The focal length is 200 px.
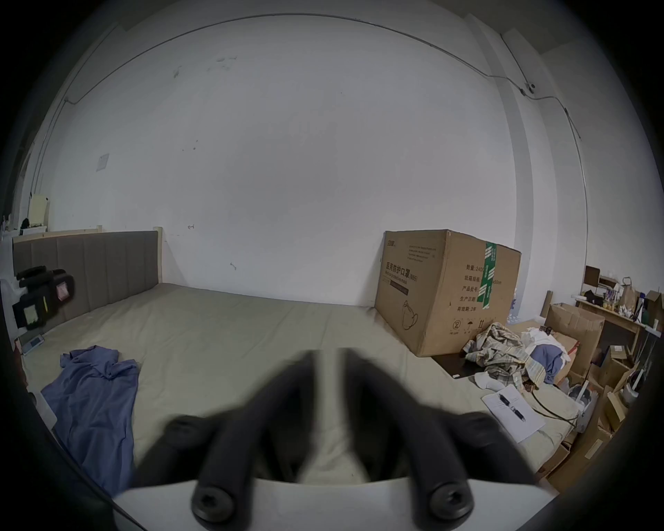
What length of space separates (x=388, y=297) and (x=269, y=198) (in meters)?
0.900

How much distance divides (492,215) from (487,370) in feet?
4.685

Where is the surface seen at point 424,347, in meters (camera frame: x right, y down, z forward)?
(0.363, 0.318, 0.674)

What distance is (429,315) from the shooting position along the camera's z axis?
2.177 feet

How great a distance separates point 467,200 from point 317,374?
156.0 cm

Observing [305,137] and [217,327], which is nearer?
[217,327]

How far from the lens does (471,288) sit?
2.139 feet

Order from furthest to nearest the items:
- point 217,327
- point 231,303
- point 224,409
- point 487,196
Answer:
point 487,196 > point 231,303 > point 217,327 > point 224,409

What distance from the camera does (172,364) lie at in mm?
397

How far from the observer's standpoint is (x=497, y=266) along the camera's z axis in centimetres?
65.5

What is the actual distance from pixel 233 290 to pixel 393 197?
1.186 m

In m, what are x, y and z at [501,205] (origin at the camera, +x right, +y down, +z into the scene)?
(1.553, -0.559, 1.304)

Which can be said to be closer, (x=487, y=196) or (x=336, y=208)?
(x=336, y=208)

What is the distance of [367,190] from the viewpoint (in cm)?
115.8

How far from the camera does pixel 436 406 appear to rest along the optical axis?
400 millimetres

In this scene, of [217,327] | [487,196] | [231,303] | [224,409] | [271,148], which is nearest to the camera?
[224,409]

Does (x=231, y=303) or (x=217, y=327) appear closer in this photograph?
(x=217, y=327)

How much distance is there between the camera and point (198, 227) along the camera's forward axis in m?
1.060

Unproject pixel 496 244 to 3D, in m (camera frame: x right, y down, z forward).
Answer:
(0.703, -0.092, 0.645)

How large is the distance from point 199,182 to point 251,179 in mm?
374

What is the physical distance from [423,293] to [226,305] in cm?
93.7

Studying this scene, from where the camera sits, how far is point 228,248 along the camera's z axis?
3.634 feet

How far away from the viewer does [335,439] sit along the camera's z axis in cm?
30.6
